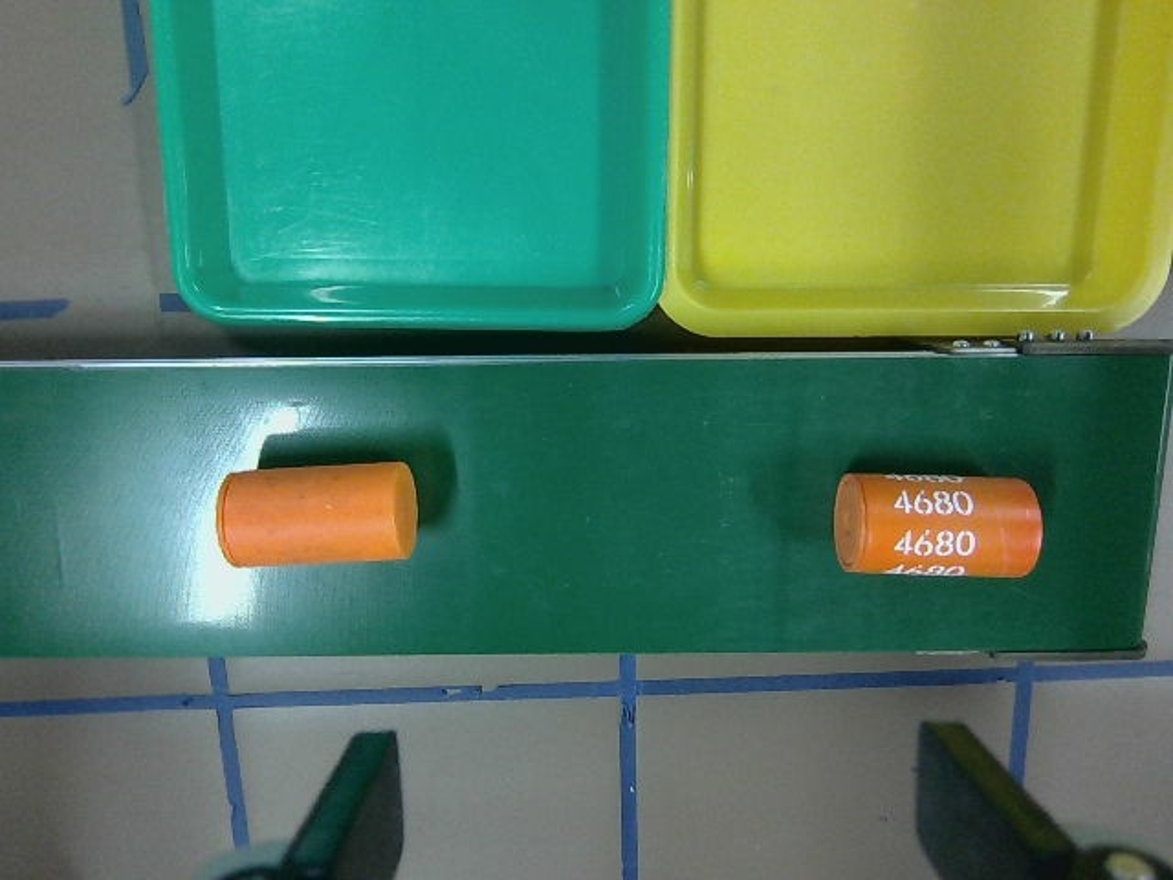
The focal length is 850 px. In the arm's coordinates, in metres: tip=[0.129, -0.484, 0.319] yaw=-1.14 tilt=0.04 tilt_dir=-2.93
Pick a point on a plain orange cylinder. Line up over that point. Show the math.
Plain orange cylinder: at (336, 512)
Going straight down, the gripper lands at: (620, 480)
Error right in the image ≈ -0.129 m
Error up in the image ≈ -0.006 m
Image right, in the arm's axes = (cos(yaw), sin(yaw)) = (cos(-1.14), sin(-1.14)) = (0.418, -0.909)
Image up, in the arm's axes = (-sin(yaw), cos(yaw)) = (0.909, 0.418)
Move = error right * image right + error up * image up = -0.129 * (0.418, -0.909) + (-0.006) * (0.909, 0.418) = (-0.059, 0.115) m
Target = tip + move = (0.129, -0.484) + (-0.059, 0.115) = (0.070, -0.369) m
Length of the move = sqrt((-0.059)^2 + 0.115^2) = 0.129 m
Already lined up (within 0.02 m)? 0.129 >= 0.02, so no
